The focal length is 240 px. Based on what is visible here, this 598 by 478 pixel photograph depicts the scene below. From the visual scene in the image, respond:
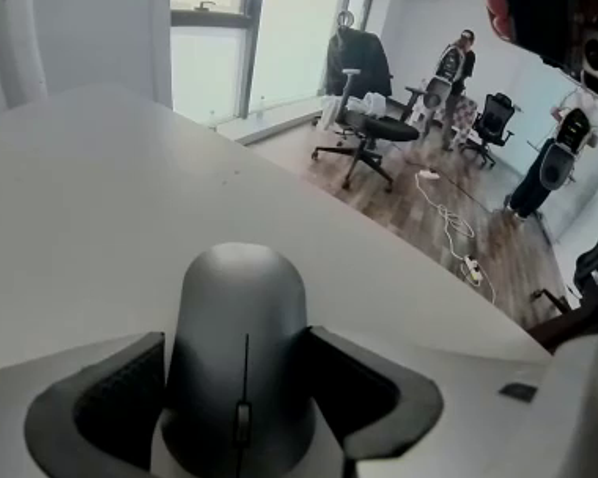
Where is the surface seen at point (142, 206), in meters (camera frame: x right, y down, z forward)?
(-0.115, -0.023, 0.149)

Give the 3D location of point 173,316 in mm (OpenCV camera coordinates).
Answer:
(-64, 43, 111)

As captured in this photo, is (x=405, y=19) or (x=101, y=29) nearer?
(x=101, y=29)

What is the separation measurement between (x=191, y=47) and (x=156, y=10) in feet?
1.83

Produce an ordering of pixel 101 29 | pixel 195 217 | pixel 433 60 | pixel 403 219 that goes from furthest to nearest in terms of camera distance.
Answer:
pixel 433 60, pixel 403 219, pixel 101 29, pixel 195 217

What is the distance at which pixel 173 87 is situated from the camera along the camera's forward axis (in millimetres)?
1184

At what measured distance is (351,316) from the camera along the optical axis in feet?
0.47

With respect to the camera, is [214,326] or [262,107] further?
[262,107]

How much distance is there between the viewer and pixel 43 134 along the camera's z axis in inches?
6.53

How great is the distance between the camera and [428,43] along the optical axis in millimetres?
2695

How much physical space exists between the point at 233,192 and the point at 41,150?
0.23 metres

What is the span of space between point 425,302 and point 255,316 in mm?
125

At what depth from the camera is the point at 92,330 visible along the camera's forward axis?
0.09 meters

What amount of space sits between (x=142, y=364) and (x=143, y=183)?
151mm

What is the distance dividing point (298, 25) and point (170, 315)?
2.64m

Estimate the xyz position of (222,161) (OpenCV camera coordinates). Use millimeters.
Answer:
(-72, -76, 212)

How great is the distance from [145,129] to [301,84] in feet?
8.95

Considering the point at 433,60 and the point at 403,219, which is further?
the point at 433,60

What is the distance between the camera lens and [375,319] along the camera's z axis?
0.15m

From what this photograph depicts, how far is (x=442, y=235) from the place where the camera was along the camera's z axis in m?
1.60

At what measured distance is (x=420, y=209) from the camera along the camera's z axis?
1.73m

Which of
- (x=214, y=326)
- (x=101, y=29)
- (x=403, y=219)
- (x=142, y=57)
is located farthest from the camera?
(x=403, y=219)

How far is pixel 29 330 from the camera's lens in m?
0.07
